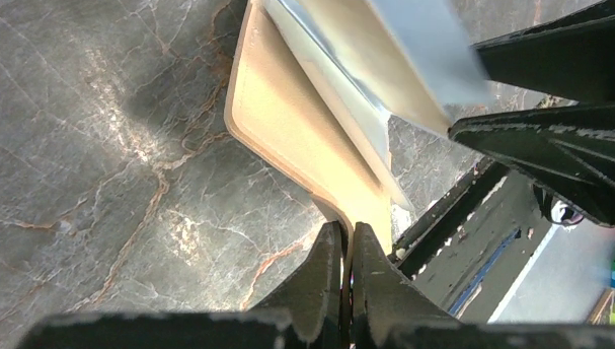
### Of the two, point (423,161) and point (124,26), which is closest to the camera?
point (124,26)

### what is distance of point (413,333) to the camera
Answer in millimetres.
Roughly 32 mm from the viewpoint.

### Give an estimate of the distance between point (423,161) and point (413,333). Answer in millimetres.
Somewhere around 250 mm.

